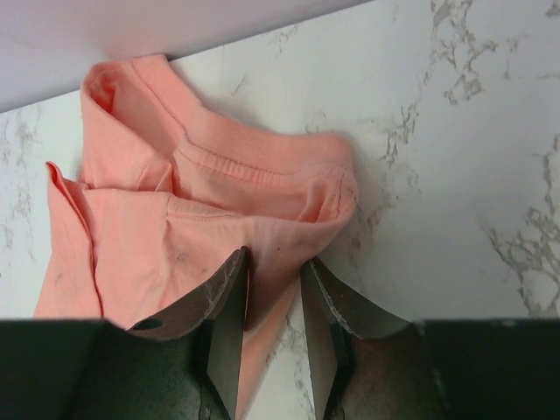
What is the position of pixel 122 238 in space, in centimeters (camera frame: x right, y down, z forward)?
(-9.6, 1.7, 21.0)

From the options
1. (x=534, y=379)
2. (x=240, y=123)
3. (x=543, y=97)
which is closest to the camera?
(x=534, y=379)

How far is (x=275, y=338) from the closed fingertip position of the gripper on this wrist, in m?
0.039

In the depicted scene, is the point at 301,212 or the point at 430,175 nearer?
the point at 430,175

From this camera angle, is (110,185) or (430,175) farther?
(110,185)

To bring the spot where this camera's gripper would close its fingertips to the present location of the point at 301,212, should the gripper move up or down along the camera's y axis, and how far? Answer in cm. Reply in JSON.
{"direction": "up", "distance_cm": 2.0}

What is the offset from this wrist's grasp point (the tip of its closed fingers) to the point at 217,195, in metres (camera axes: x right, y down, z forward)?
(-0.029, -0.028, 0.024)

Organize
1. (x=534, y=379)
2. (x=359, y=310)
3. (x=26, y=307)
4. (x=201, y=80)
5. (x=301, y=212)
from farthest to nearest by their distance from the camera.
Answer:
(x=26, y=307) → (x=201, y=80) → (x=301, y=212) → (x=359, y=310) → (x=534, y=379)

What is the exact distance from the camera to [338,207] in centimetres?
13.8

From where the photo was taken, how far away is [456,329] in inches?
1.32

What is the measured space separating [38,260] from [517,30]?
0.361m

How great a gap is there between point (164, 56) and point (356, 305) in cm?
19.7

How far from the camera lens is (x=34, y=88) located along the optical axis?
0.974 feet

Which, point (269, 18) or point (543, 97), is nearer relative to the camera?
point (543, 97)

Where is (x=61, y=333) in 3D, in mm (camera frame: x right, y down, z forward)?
(-21, 12, 33)

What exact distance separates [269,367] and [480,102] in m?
0.142

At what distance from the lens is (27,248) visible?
0.310 metres

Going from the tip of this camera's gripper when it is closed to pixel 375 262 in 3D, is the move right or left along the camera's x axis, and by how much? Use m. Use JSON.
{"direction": "right", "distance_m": 0.041}

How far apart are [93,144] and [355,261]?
0.186 metres

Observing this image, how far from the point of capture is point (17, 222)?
0.326 metres

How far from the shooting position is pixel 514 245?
11.2 centimetres

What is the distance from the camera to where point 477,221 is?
0.118m

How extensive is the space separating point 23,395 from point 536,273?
13.1cm

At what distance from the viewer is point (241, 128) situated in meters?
0.172

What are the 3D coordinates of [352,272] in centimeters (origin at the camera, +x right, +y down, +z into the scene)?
(3.1, 2.6, 14.2)

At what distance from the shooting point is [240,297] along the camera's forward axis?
0.390 feet

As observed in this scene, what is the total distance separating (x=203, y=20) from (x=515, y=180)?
0.526 feet
